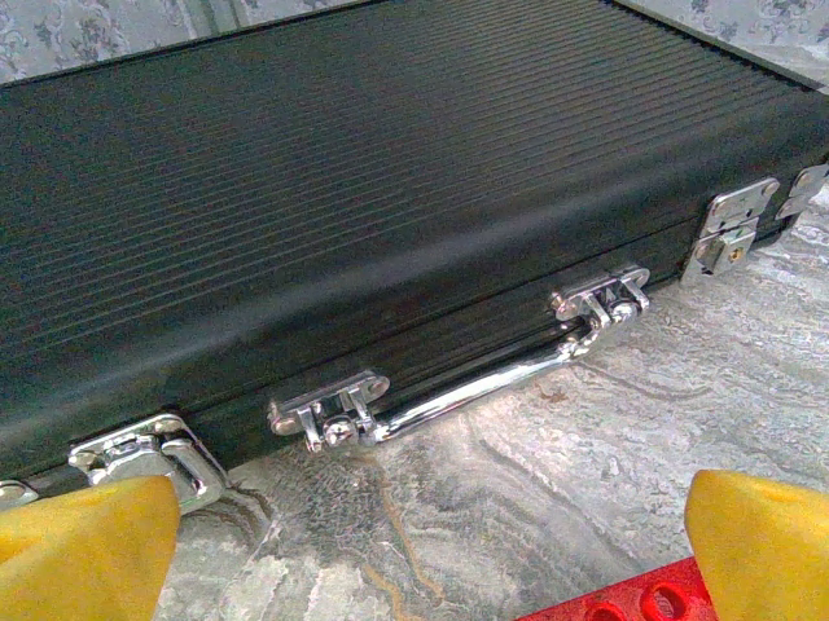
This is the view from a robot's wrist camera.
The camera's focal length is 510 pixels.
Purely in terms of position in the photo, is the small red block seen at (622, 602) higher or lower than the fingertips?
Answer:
lower
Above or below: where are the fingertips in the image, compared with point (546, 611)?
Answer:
above
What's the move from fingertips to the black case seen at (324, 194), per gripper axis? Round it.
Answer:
left 3 cm, then up 4 cm, then forward 9 cm
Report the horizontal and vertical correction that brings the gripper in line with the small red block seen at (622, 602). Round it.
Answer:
right 5 cm, then down 4 cm
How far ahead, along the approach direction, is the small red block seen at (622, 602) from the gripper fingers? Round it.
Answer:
about 1 cm
